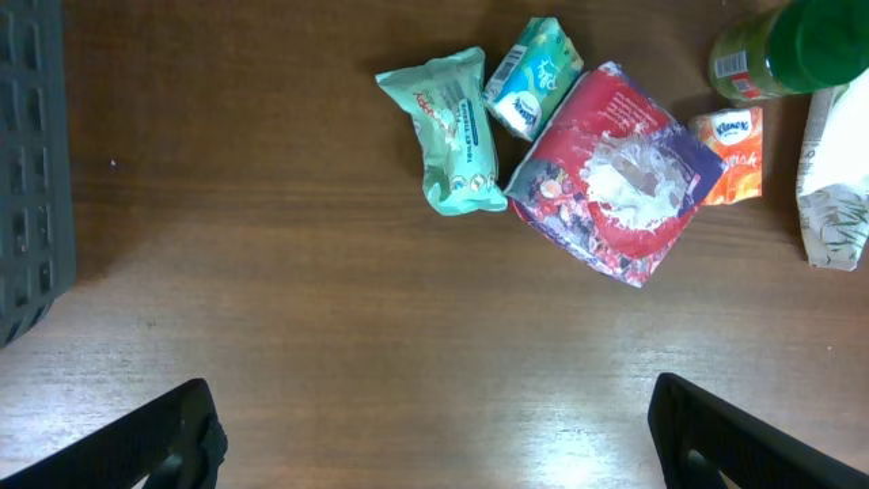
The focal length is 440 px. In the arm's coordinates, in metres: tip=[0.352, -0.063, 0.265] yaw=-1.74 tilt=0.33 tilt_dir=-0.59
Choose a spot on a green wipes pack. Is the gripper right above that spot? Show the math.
Green wipes pack: at (436, 88)
Spot straight below the gripper: (388, 233)
Offset right in the picture ~ 0.034 m
Offset up in the picture ~ 0.109 m
Picture right, in the arm's axes = (cos(yaw), sin(yaw)) = (cos(-1.74), sin(-1.74)) = (-0.168, -0.986)
Picture up, in the arm's axes = (-sin(yaw), cos(yaw)) = (0.986, -0.168)
Move = offset right * picture right + offset up * picture up = 0.034 * (-0.168, -0.986) + 0.109 * (0.986, -0.168) = (0.102, -0.052) m
Goal = tip + move = (0.352, -0.063) + (0.102, -0.052) = (0.454, -0.115) m
Length of the move = sqrt(0.102**2 + (-0.052)**2) = 0.114 m
Lined up (within 0.02 m)? 0.114 >= 0.02, so no
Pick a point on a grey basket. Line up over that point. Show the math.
Grey basket: at (37, 235)
Spot straight below the gripper: (388, 233)
Offset right in the picture ~ -0.229 m
Offset up in the picture ~ 0.009 m
Picture right, in the arm's axes = (cos(yaw), sin(yaw)) = (cos(-1.74), sin(-1.74)) = (-0.168, -0.986)
Picture up, in the arm's axes = (-sin(yaw), cos(yaw)) = (0.986, -0.168)
Move = offset right * picture right + offset up * picture up = -0.229 * (-0.168, -0.986) + 0.009 * (0.986, -0.168) = (0.047, 0.224) m
Goal = tip + move = (0.352, -0.063) + (0.047, 0.224) = (0.399, 0.161) m
Length of the move = sqrt(0.047**2 + 0.224**2) = 0.229 m
Already lined up (within 0.02 m)? 0.229 >= 0.02, so no
